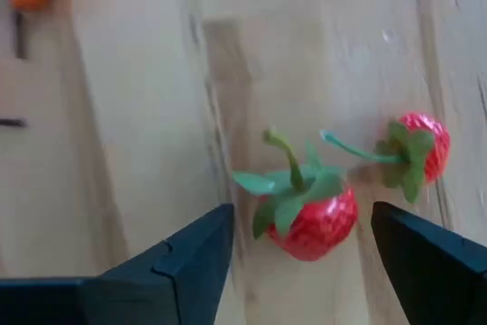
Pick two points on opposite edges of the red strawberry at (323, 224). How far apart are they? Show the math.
Actual span ≈ 2.7 cm
Edges: (283, 248), (356, 205)
Apparent span = √((356 - 283)² + (248 - 205)²) = 85 px
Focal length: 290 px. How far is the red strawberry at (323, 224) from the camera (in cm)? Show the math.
Distance = focal length · actual span / apparent span = 290 · 2.7 / 85 = 9.2 cm
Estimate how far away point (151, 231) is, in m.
0.109
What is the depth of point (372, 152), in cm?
11.4
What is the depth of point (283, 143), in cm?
11.0
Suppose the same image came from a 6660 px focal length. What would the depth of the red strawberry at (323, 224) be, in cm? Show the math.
Distance = focal length · actual span / apparent span = 6660 · 2.7 / 85 = 211.6 cm
